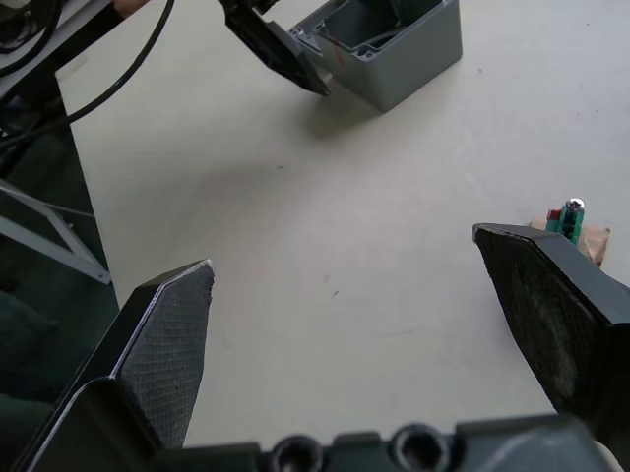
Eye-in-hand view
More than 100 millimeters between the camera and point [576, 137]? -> Yes
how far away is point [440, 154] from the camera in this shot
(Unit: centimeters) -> 23.3 centimeters
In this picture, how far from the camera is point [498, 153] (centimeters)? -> 21.9 centimeters
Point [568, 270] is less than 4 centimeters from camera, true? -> No
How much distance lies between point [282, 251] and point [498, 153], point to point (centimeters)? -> 13.8 centimeters
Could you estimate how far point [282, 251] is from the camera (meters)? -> 0.233 meters
